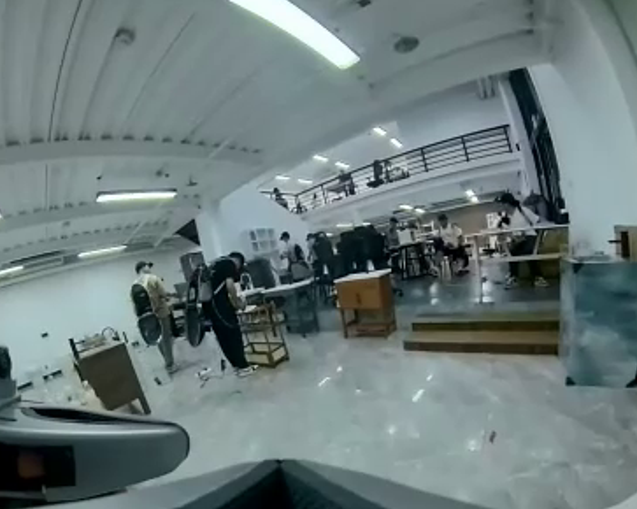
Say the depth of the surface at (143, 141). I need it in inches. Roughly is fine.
100 in
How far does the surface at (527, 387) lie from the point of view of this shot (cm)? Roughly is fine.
139 cm
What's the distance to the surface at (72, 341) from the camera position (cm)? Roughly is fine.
169 cm
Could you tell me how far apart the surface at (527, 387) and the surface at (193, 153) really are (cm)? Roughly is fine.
387 cm
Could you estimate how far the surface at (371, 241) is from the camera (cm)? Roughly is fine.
368 cm
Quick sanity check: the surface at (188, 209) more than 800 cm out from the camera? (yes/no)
no
